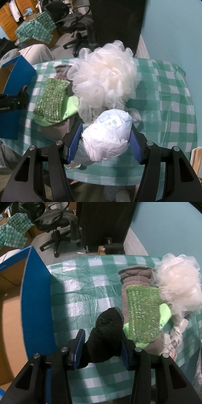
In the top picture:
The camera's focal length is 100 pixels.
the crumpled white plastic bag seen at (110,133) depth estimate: 8.8 centimetres
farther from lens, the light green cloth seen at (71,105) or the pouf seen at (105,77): The light green cloth
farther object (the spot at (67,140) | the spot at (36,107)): The spot at (36,107)
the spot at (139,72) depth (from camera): 27.8 centimetres
